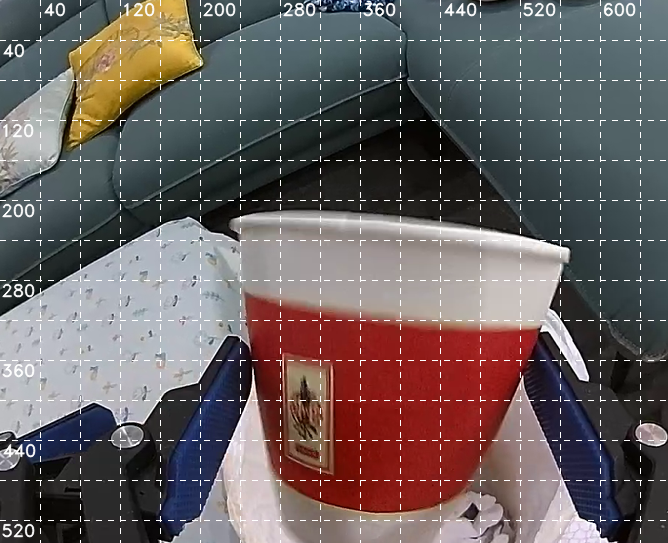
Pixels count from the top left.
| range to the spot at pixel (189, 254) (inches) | 20.4 |
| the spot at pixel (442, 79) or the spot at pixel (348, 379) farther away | spot at pixel (442, 79) |
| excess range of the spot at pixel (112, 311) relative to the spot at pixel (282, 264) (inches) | 15.8 |
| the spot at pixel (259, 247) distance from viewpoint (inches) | 4.3 |
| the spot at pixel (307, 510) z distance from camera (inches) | 4.1 |
